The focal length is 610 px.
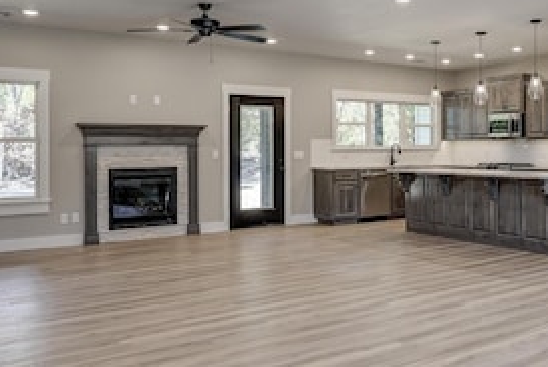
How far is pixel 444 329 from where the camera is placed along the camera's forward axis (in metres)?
3.99

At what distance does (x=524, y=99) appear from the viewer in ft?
31.0

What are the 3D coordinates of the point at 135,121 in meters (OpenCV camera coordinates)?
(-1.79, -0.86, 9.00)

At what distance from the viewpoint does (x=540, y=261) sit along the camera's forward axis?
608cm

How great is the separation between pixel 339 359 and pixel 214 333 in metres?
1.03

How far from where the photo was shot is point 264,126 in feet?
32.9

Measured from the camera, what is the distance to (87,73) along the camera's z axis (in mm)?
8679

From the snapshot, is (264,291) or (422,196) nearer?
(264,291)

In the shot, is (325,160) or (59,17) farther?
(325,160)

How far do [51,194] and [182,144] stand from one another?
1.74 m

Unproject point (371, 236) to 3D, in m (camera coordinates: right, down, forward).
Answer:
(1.39, 0.74, 8.46)

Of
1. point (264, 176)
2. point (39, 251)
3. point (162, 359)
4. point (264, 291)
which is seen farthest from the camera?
point (264, 176)

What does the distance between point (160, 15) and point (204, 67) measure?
209 centimetres

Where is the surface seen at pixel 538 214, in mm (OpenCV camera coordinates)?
(3021, 369, 6513)

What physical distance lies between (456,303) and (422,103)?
7.18 metres

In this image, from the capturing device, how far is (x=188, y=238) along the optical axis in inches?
352

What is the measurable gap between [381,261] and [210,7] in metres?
3.27

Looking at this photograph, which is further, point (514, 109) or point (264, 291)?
point (514, 109)

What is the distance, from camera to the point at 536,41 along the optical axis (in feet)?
26.2

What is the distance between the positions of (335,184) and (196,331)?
5.85 meters

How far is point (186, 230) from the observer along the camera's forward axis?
9.32 meters

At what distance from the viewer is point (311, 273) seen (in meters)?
6.13

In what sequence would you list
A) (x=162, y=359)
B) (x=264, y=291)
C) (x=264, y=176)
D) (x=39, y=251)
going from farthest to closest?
(x=264, y=176) → (x=39, y=251) → (x=264, y=291) → (x=162, y=359)
